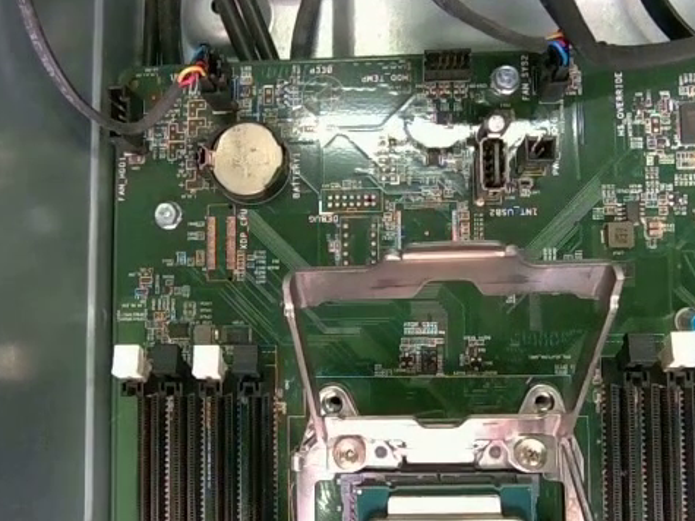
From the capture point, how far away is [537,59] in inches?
6.27

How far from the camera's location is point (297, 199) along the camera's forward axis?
16.3 centimetres

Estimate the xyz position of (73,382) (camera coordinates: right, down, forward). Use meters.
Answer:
(-0.071, 0.032, 0.149)

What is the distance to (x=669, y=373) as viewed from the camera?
0.460 ft

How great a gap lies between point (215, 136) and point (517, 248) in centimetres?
8.7

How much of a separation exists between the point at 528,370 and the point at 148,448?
0.342 ft

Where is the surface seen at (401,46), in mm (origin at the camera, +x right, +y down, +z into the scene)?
(17, -65, 180)

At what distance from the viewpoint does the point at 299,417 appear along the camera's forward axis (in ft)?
0.510

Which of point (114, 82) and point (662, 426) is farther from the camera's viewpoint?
point (114, 82)

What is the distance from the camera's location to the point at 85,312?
0.156 meters

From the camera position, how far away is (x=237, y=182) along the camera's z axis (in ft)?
0.523

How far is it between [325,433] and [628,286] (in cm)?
8.9

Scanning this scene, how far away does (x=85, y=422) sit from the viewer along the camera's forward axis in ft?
0.501

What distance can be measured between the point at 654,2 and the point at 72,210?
169 mm

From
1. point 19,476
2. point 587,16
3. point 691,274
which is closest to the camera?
point 19,476

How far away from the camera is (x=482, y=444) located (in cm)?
14.4

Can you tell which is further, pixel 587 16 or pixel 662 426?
pixel 587 16

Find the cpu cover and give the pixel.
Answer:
(454,272)
